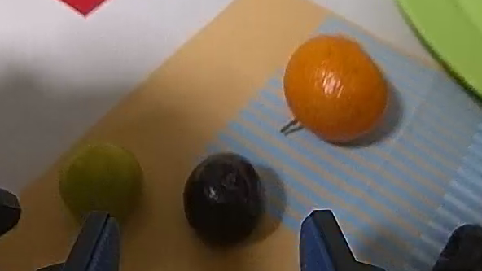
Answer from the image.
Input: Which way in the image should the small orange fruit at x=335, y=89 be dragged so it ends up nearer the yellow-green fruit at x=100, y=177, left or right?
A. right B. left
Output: B
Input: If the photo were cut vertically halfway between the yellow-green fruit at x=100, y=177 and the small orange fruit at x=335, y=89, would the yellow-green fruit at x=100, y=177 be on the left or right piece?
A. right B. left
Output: B
